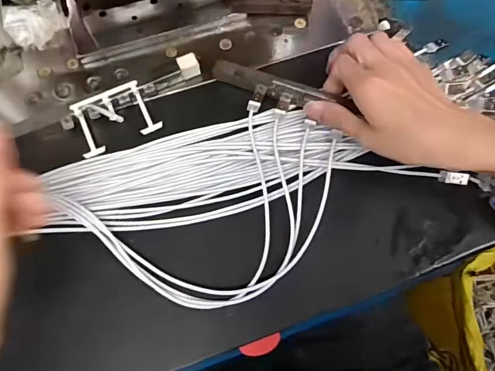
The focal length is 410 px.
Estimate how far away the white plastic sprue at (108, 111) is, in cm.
41.0
